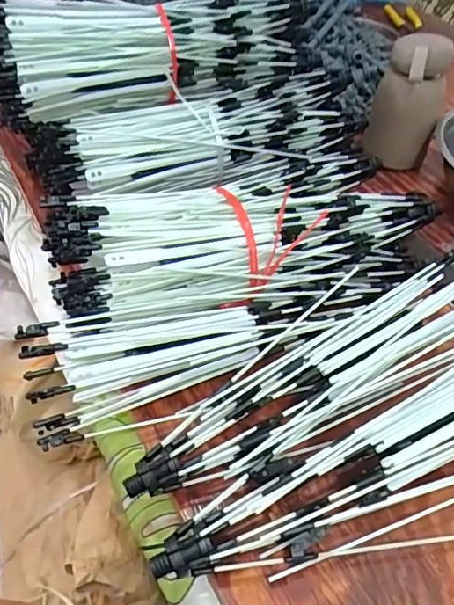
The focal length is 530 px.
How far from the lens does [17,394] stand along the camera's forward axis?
2.608 feet

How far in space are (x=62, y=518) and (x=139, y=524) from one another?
1.458ft

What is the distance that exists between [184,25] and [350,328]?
33.1 cm

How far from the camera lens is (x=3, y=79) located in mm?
494

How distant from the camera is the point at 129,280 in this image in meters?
0.404

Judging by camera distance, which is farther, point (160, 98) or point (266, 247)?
point (160, 98)

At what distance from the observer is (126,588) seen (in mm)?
526

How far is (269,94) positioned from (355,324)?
279 mm

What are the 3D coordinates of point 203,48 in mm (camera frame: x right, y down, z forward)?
(-23, -249, 519)

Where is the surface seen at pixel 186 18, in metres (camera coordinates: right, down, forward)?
(-0.039, -0.276, 0.513)

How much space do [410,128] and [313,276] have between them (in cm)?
30.7

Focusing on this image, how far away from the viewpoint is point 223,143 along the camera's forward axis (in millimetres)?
532

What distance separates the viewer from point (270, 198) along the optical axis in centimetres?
45.4

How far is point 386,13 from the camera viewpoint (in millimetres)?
1151

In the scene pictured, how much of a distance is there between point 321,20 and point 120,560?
79.4 centimetres

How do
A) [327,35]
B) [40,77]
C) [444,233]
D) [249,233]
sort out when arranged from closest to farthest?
[249,233] < [40,77] < [444,233] < [327,35]

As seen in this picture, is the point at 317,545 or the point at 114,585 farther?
the point at 114,585

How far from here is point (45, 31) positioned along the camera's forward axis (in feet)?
1.595

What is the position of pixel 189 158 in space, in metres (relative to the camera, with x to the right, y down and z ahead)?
(-0.037, -0.143, 0.527)

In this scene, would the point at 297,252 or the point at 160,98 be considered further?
the point at 160,98

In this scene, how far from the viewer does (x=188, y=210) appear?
17.42 inches

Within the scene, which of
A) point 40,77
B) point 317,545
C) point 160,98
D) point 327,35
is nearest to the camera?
point 317,545

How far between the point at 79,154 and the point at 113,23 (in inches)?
5.12
